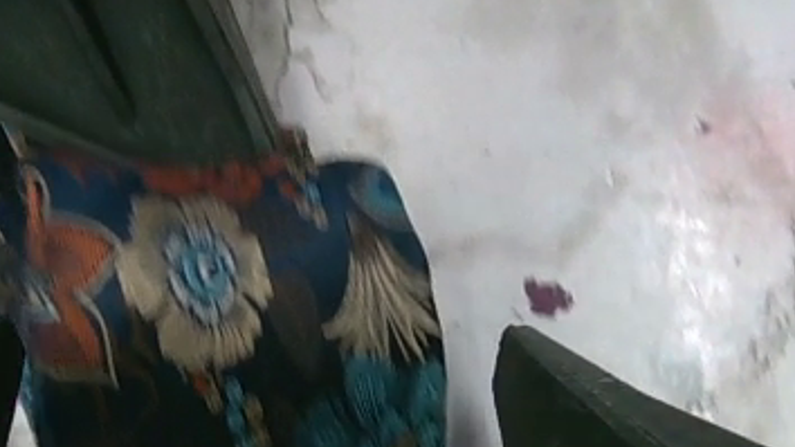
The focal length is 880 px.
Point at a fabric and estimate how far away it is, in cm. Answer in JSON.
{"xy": [227, 324], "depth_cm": 12.3}
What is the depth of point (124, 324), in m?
0.123
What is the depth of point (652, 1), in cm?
19.4
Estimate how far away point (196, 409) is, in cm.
12.4
